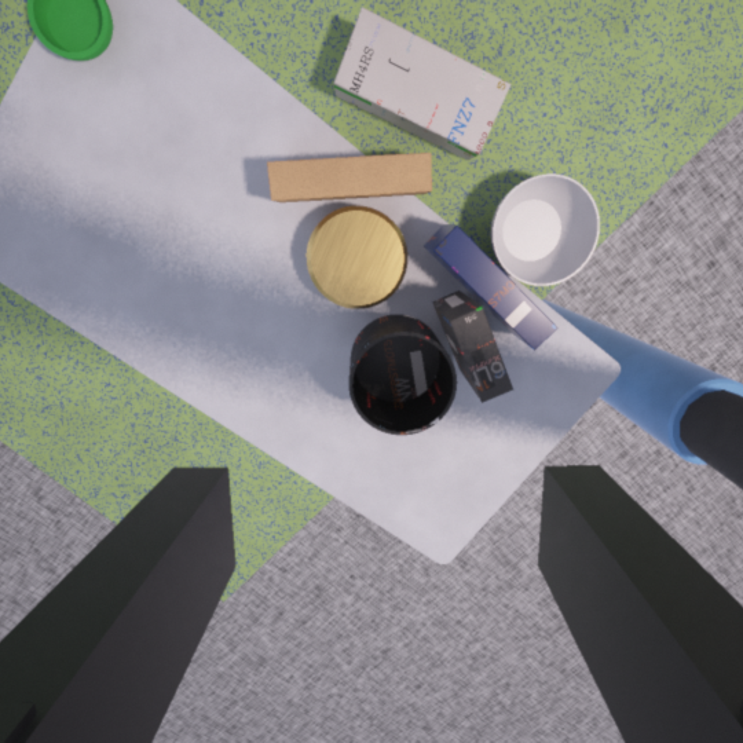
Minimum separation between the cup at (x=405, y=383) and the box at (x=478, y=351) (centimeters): 0.8cm
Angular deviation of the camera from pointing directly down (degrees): 16 degrees
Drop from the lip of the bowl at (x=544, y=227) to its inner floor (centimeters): 3.7cm
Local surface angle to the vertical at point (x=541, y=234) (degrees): 90 degrees
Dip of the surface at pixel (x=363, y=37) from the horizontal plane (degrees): 0 degrees
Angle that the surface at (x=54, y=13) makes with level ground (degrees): 2 degrees
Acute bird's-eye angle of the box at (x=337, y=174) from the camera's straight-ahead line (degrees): 89 degrees
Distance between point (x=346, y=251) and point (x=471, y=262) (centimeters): 10.3cm
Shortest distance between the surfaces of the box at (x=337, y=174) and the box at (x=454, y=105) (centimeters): 1.5cm
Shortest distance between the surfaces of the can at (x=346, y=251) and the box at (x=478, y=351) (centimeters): 3.7cm
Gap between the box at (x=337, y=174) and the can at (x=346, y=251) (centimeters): 0.6cm
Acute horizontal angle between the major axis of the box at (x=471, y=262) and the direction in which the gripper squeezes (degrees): 43 degrees
